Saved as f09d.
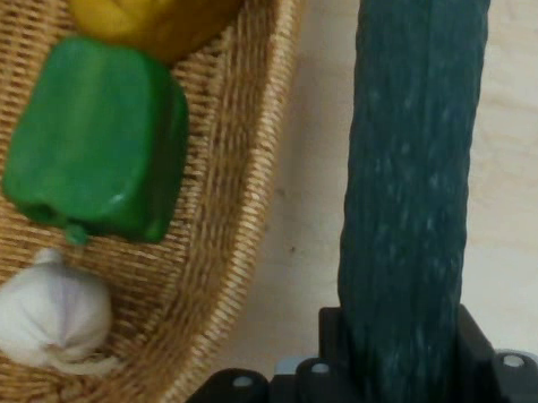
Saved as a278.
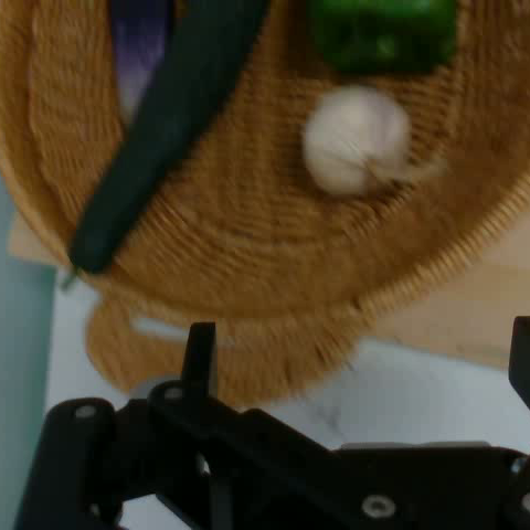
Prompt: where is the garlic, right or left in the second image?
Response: Right.

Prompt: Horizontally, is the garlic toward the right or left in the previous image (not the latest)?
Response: Left.

